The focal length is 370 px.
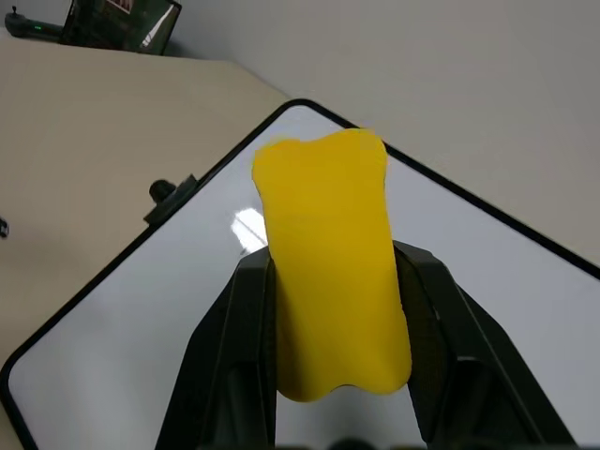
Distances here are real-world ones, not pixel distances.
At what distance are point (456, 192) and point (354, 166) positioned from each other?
0.084 meters

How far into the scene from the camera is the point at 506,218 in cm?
15.2

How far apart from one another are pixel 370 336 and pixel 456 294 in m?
0.020

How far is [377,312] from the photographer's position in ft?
0.269

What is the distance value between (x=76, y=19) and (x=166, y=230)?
83.0cm

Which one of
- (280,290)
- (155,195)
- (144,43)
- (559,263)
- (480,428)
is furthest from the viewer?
(144,43)

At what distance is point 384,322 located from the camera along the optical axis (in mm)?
81

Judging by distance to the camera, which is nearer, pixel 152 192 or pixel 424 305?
pixel 424 305

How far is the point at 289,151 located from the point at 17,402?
15.8 centimetres

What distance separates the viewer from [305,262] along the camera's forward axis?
0.087 metres

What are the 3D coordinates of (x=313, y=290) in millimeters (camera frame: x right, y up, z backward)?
(4, -15, -85)

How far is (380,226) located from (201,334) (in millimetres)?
48

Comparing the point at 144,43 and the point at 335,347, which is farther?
the point at 144,43

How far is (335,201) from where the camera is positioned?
9.3cm

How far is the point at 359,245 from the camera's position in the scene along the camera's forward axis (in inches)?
3.44

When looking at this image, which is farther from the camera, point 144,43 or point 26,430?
point 144,43

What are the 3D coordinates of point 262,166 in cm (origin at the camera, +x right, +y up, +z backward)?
(-0.9, 1.6, -9.9)

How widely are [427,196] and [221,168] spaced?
0.101 m

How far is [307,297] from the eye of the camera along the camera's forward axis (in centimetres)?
8.5

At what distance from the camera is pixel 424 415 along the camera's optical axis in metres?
0.074

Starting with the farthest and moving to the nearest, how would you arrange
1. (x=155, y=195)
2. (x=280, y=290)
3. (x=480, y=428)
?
(x=155, y=195), (x=280, y=290), (x=480, y=428)

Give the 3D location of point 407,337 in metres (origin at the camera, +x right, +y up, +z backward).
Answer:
(0.024, -0.024, -0.080)

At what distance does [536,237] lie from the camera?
0.482 ft
